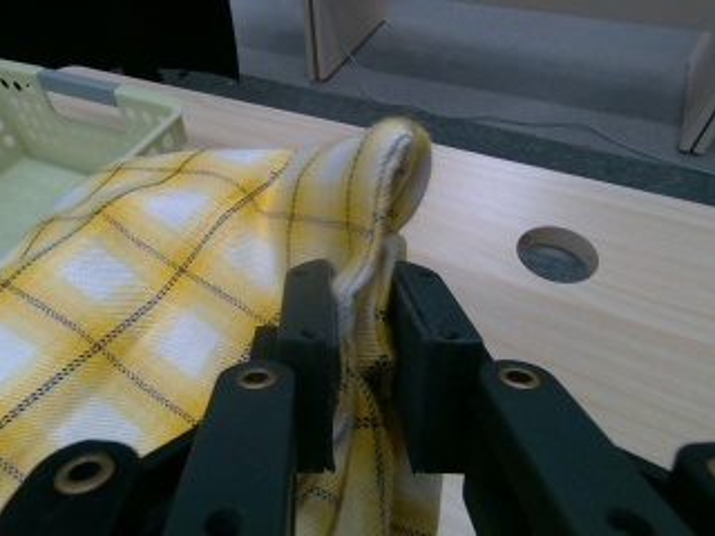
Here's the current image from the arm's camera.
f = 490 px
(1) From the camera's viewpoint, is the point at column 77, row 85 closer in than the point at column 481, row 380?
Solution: No.
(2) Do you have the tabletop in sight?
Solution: Yes.
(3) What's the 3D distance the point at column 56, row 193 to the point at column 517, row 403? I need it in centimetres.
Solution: 41.5 centimetres.
